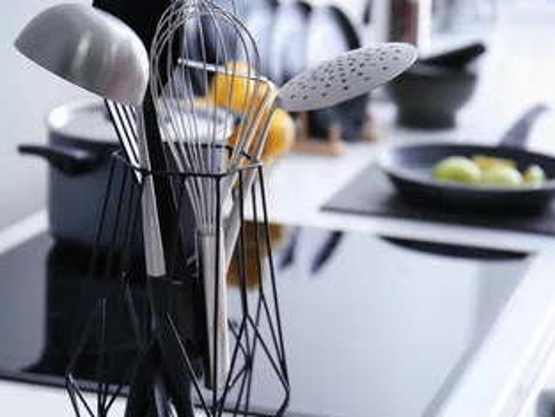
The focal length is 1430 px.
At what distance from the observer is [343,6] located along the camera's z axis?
2657mm

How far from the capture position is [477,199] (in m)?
1.63

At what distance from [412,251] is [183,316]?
627 millimetres

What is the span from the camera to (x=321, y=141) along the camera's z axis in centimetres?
196

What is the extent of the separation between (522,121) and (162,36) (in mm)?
1096

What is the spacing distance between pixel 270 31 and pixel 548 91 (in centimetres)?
56

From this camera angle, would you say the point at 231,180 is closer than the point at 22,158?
Yes

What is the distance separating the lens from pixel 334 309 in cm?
135

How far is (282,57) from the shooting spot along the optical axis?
2014mm

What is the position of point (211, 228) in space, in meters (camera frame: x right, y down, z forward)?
(-0.04, 0.01, 0.91)

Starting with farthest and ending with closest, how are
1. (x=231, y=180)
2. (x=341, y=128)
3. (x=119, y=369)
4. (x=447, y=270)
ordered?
(x=341, y=128) > (x=447, y=270) > (x=119, y=369) > (x=231, y=180)

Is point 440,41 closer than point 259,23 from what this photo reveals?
No

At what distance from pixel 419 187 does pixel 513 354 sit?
1.43 ft

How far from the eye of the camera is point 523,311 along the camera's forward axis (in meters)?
1.33

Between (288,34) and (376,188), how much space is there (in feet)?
1.18

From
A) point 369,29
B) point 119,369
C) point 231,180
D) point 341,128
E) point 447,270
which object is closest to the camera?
point 231,180

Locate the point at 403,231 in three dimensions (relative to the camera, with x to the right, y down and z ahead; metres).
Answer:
(0.14, 0.03, 1.61)

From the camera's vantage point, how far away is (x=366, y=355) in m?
1.23

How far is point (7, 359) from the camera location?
119 cm

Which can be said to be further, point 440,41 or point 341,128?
point 440,41

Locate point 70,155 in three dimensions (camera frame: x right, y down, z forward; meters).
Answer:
(-0.20, -0.05, 1.37)

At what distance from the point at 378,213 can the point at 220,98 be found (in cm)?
27

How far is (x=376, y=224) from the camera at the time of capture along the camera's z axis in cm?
164
